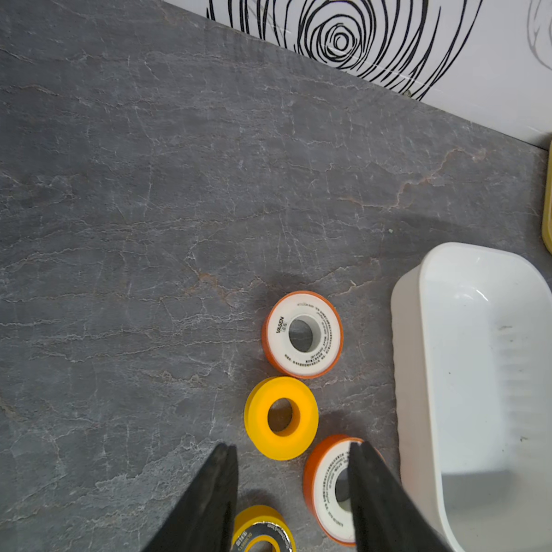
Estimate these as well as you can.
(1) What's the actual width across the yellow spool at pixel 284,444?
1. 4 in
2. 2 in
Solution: 2
